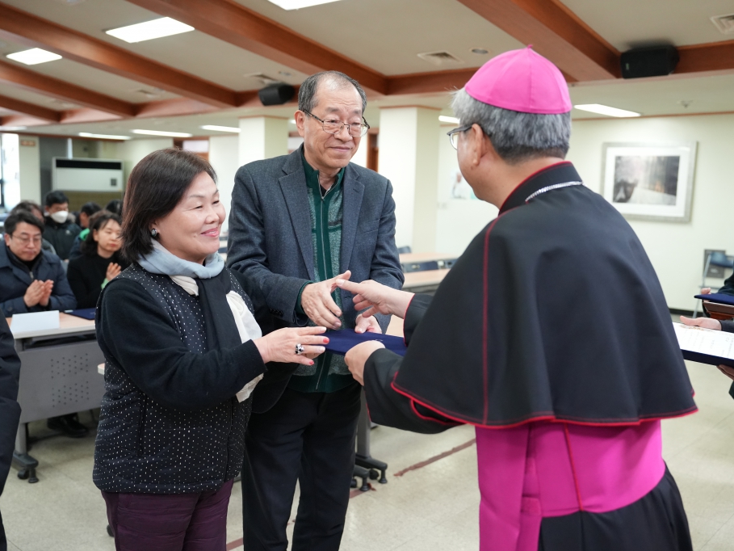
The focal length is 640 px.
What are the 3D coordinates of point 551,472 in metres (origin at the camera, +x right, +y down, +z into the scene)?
(0.33, 0.35, 1.15)

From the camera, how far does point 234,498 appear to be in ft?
11.5

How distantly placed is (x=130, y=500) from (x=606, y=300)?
1226mm

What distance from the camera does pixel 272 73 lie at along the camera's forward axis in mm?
8409

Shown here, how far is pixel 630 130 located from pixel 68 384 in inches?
367

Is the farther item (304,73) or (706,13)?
(304,73)

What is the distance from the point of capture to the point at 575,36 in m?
5.55

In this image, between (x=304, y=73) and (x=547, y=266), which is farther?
(x=304, y=73)

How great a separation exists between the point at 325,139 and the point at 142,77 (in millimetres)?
7313

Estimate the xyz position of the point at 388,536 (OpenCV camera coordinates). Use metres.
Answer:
(0.11, 1.26, 3.07)

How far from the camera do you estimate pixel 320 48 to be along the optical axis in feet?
23.1

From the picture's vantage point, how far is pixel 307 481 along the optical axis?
2.09 m

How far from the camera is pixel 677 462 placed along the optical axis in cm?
412

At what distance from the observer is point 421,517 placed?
326cm

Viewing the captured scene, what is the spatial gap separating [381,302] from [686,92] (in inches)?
290

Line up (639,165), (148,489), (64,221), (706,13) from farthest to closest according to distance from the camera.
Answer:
(639,165) > (64,221) > (706,13) > (148,489)

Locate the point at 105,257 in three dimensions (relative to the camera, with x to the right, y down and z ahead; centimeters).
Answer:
(-200, -14, 488)

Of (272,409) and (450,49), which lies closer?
(272,409)

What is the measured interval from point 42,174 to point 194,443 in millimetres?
18792

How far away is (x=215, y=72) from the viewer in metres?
8.64

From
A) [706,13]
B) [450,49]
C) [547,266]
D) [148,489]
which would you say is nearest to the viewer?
[547,266]

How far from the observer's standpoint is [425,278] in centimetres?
582

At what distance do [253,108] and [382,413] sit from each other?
9269 millimetres
